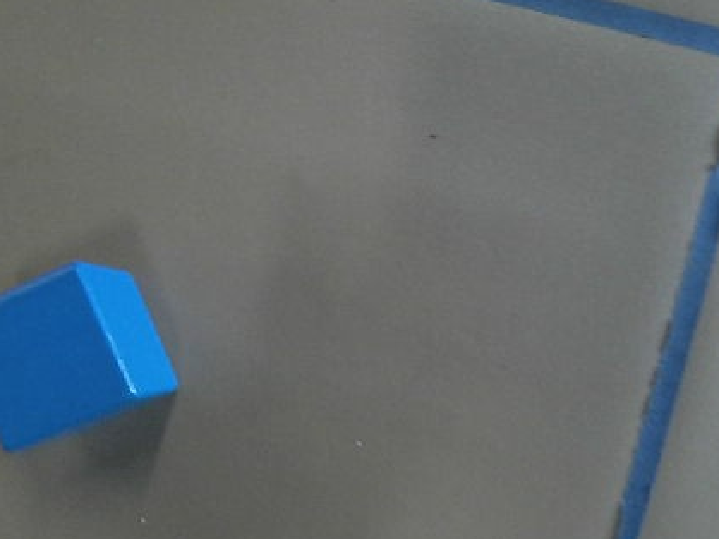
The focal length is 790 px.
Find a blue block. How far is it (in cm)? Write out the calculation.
Position in the image: (62, 352)
Endpoints: (31, 280), (93, 421)
Size in pixels = sqrt((93 - 31)^2 + (421 - 280)^2) = 154 px
Actual size: about 5.1 cm
Distance = focal length * actual size / size in pixels = 790 * 5.1 / 154 = 26.2 cm
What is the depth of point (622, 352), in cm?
30.2
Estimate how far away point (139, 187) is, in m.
0.309
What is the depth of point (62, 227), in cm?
31.1
